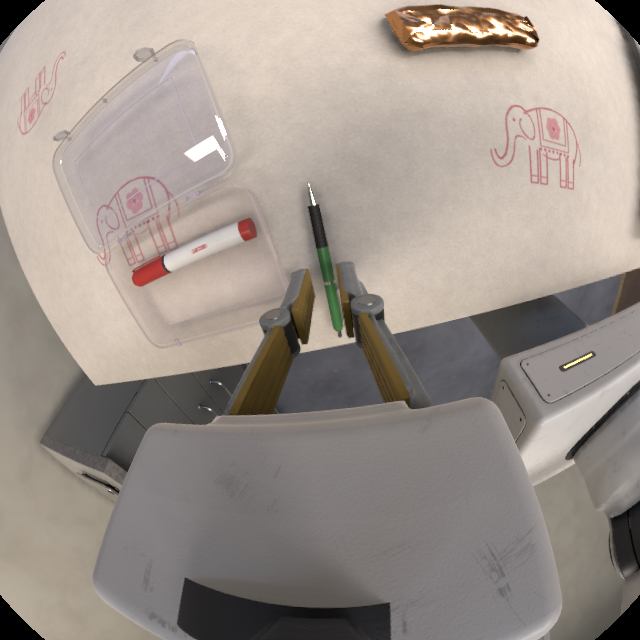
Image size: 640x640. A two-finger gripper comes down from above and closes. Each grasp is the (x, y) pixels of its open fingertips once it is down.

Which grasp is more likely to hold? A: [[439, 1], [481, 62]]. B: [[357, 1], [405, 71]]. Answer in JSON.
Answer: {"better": "A", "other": "slips"}

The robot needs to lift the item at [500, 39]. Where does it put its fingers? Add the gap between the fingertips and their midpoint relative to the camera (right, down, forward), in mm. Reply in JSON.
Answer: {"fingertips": [[450, 3], [484, 60]], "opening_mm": 62, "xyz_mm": [117, -229, 77]}

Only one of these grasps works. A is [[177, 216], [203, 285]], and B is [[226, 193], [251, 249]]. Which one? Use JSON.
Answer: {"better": "A", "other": "off_balance"}

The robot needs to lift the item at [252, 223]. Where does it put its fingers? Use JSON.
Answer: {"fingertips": [[180, 232], [198, 271]]}

